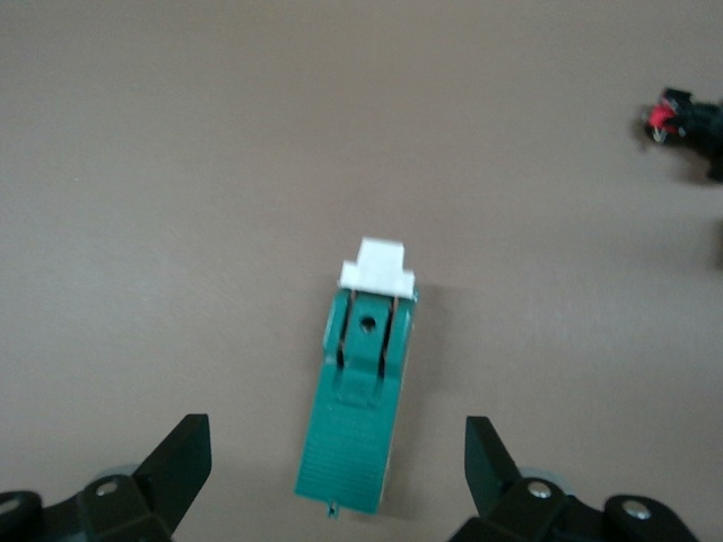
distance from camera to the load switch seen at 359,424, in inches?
around 8.9 in
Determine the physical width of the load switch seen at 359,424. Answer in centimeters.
around 4.3 cm
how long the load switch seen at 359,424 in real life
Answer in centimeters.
around 13.9 cm
